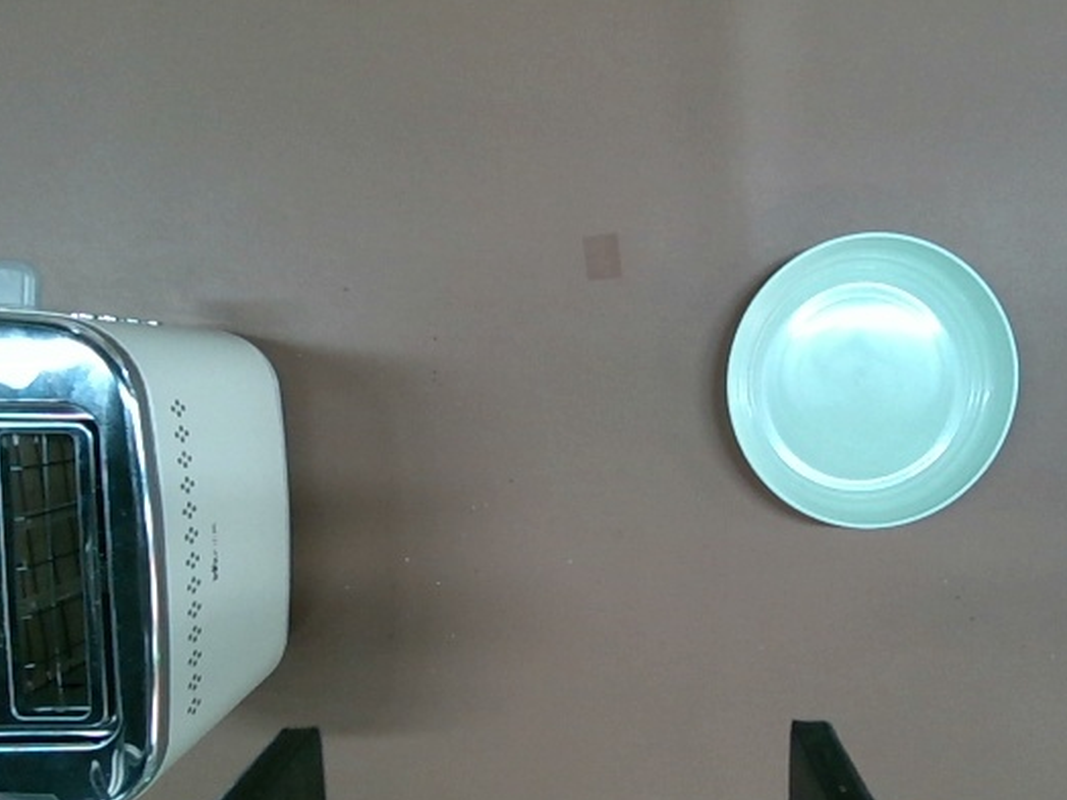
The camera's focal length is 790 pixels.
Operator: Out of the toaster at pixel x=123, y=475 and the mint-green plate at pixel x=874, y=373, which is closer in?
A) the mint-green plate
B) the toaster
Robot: B
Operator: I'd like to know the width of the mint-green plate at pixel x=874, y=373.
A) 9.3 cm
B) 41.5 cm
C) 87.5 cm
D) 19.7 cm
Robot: D
